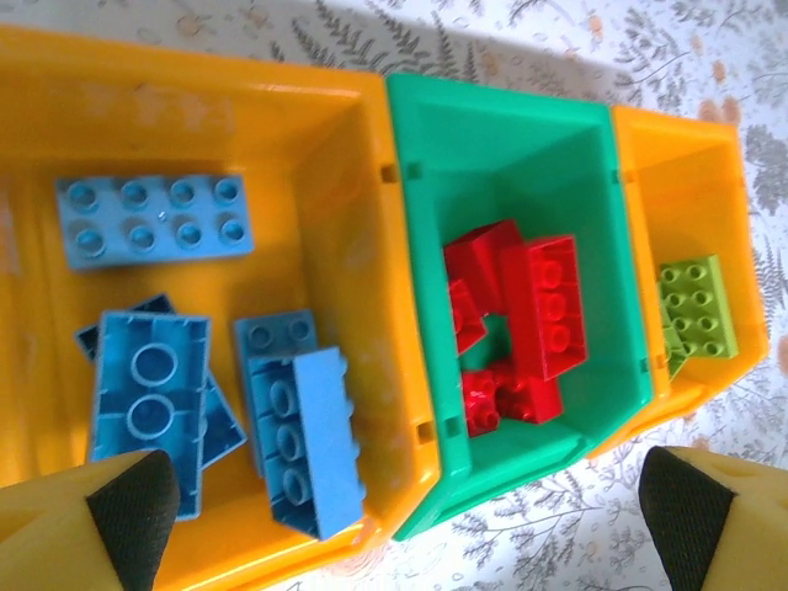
Prompt: To move the blue brick at (225,436) away from the middle of the image, do I slide it right or left?
Response: Left

Prompt: One person says the blue lego at (136,221) is left of the light green lego at (691,283) in the camera view; another says right. Which word did the correct person use: left or right?
Response: Left

Prompt: Of two statements, 'the orange-yellow bin at (682,172) is left of the centre' and 'the orange-yellow bin at (682,172) is right of the centre', which is false, the second or the first?
Response: The first

Prompt: From the camera's view, to catch the light green lego at (691,283) before it topples sideways into the blue lego at (136,221), put the support on its left or right side?
Response: Left

